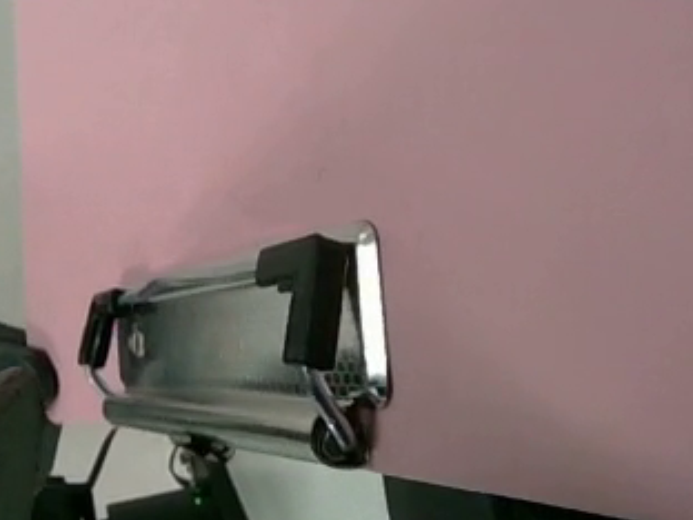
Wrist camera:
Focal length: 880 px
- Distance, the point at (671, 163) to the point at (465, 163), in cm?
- 2.3 centimetres
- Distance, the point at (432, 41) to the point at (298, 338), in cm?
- 3.7 centimetres
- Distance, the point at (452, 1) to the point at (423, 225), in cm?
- 2.4 centimetres
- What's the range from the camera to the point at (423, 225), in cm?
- 9.9 centimetres
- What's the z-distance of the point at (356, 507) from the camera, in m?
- 0.236 metres
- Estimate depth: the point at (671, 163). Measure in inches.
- 3.0 inches
